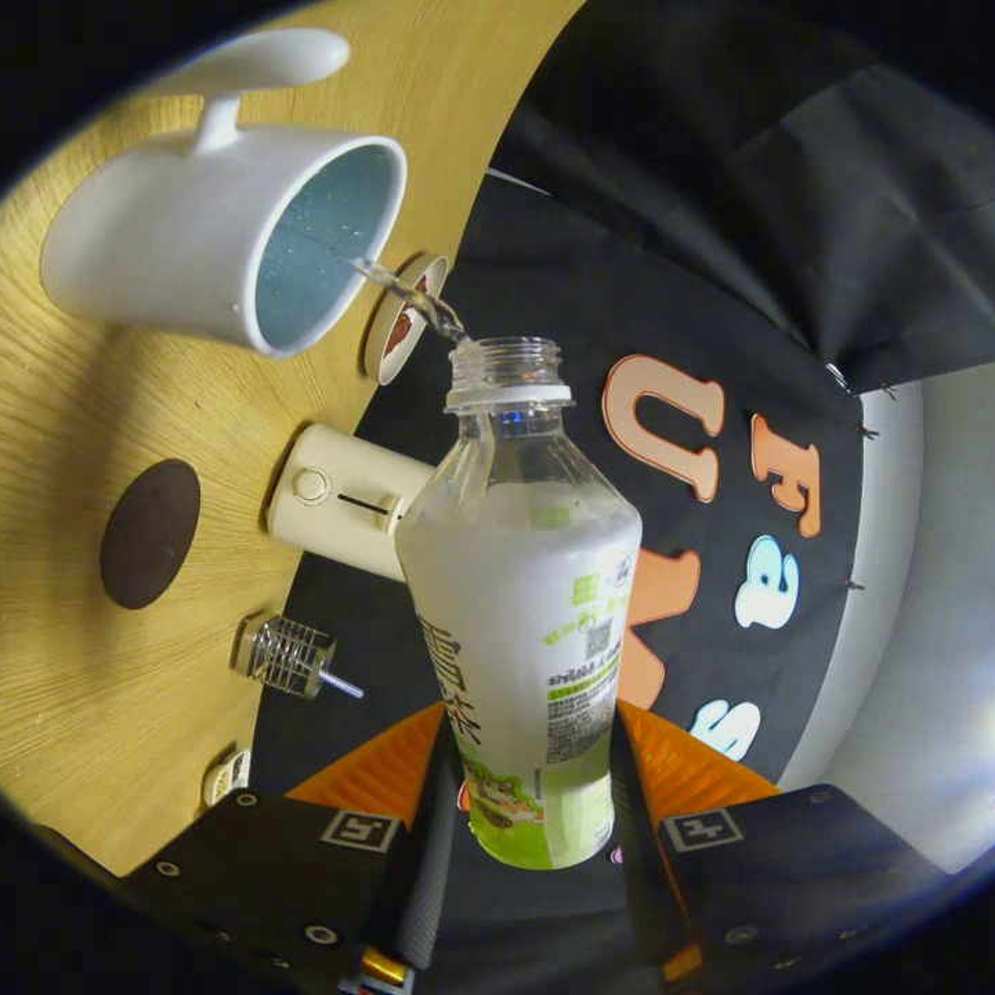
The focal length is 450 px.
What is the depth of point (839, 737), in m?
1.323
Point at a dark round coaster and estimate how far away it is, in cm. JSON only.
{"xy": [154, 520], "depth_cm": 17.6}
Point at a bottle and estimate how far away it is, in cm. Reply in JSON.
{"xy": [521, 527], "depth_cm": 8.3}
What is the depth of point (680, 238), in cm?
72.4
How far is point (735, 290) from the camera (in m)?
0.832
